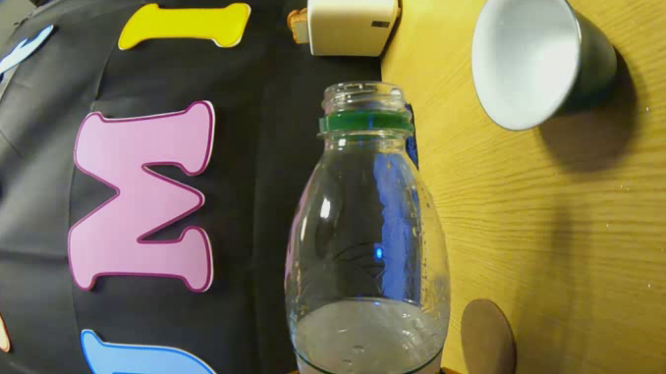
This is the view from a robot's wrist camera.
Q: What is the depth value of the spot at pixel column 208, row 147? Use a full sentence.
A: The distance between the lens and the spot at pixel column 208, row 147 is 526 millimeters.
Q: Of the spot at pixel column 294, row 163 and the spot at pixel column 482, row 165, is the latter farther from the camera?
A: no
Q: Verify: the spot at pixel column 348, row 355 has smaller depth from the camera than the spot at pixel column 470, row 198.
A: yes
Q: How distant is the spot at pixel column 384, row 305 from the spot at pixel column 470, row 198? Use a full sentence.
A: The distance from the spot at pixel column 470, row 198 to the spot at pixel column 384, row 305 is 197 millimeters.
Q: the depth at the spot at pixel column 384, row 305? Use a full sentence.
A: The camera is separated from the spot at pixel column 384, row 305 by 86 millimeters.
